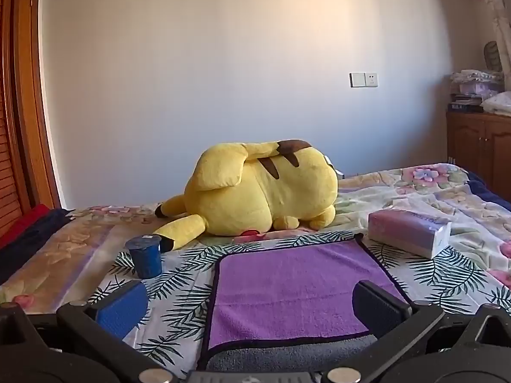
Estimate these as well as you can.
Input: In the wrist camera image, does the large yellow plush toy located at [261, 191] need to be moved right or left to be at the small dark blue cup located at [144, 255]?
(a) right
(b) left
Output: (b) left
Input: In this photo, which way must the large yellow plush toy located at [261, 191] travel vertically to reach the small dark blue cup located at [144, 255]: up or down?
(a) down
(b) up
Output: (a) down
